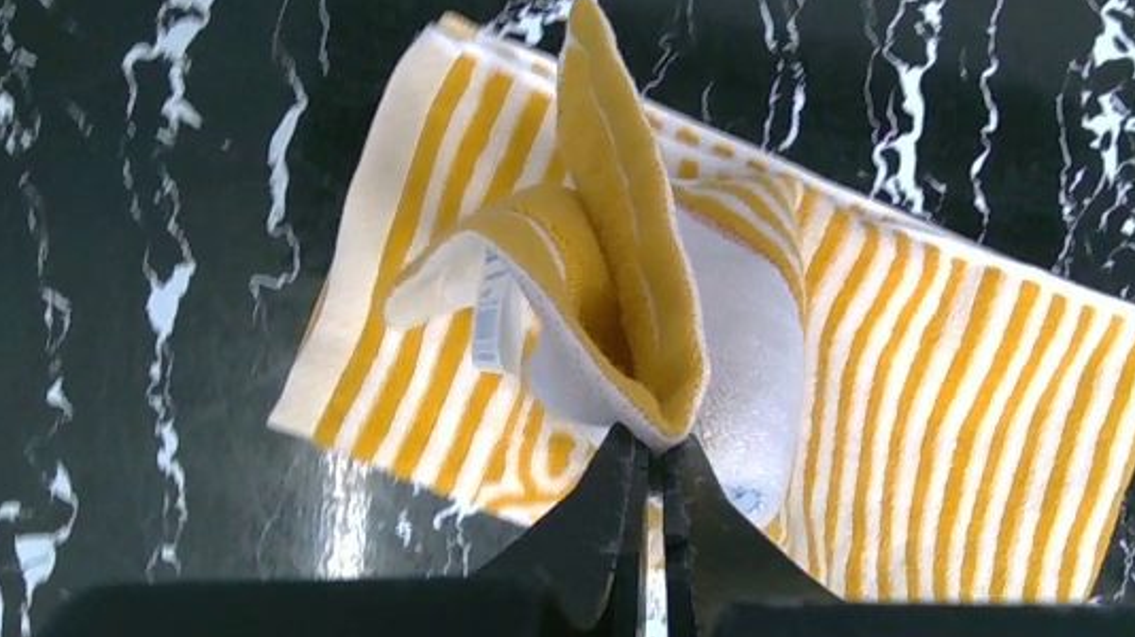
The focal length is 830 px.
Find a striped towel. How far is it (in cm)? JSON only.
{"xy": [566, 262], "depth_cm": 15.9}
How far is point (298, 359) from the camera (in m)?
0.315
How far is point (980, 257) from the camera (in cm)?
36.4
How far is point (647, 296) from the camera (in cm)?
15.5
